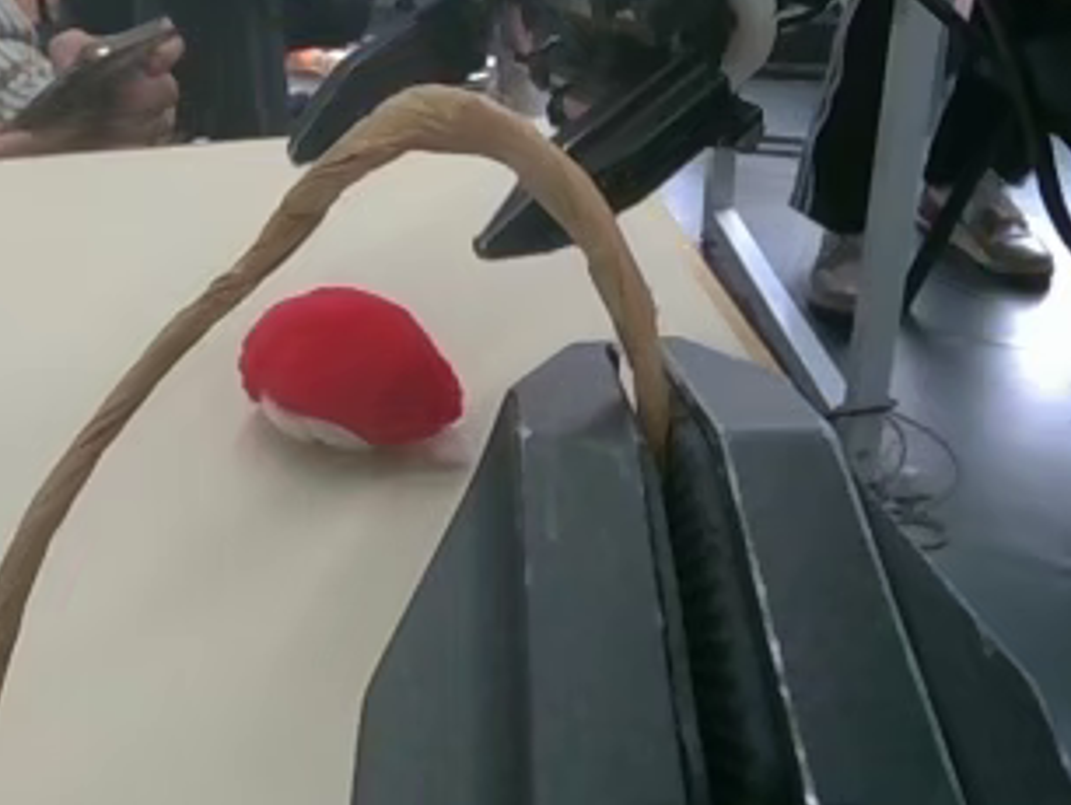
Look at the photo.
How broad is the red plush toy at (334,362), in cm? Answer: 6.4 cm
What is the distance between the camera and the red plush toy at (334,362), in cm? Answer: 40.8 cm
